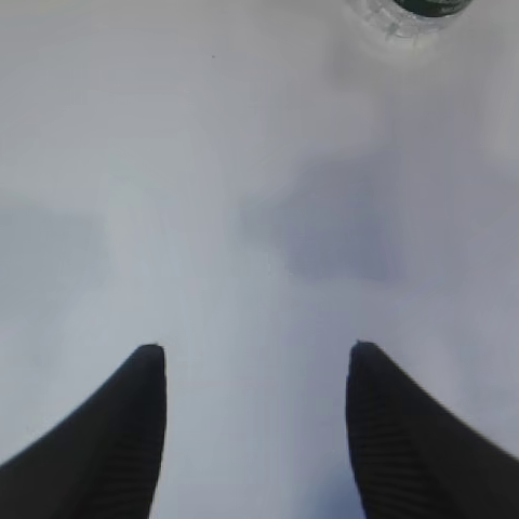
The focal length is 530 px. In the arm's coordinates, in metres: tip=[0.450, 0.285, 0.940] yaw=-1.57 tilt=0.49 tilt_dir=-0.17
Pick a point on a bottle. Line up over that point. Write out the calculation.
Bottle: at (413, 22)
Spot straight below the gripper: (223, 335)
Gap right in the image: about 0.099 m
Gap up in the image: about 0.169 m
Image right, in the arm's axes = (cos(yaw), sin(yaw)) = (cos(-1.57), sin(-1.57)) = (0.001, -1.000)
Image up, in the arm's axes = (-sin(yaw), cos(yaw)) = (1.000, 0.001)
Move = gap right * image right + gap up * image up = 0.099 * (0.001, -1.000) + 0.169 * (1.000, 0.001) = (0.169, -0.099) m
Target = tip + move = (0.450, 0.285) + (0.169, -0.099) = (0.619, 0.186) m
Distance to move = sqrt(0.169^2 + (-0.099)^2) = 0.196 m
Lined up before moving (within 0.02 m)? 0.196 >= 0.02, so no
